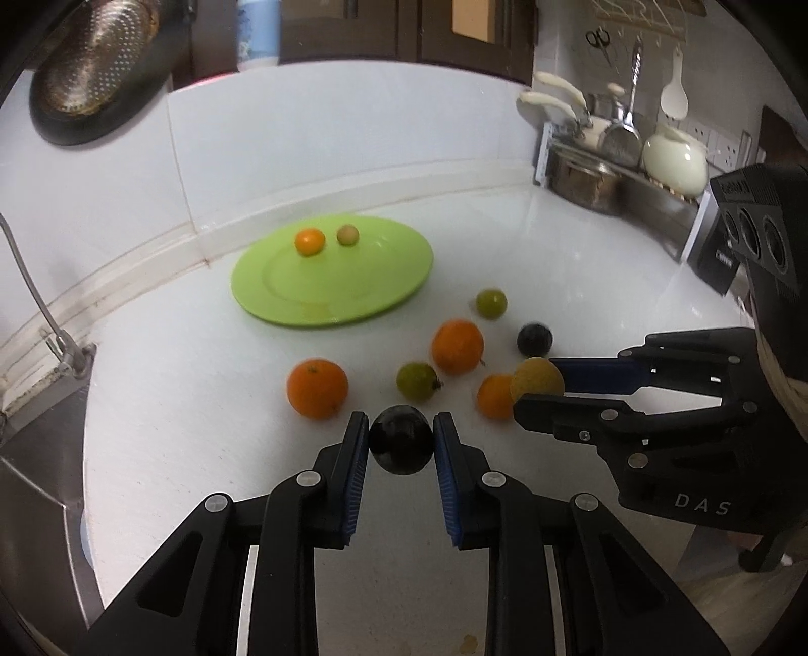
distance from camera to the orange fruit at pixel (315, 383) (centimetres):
18.8
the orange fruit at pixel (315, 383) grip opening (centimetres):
4.0
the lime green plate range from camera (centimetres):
30.8
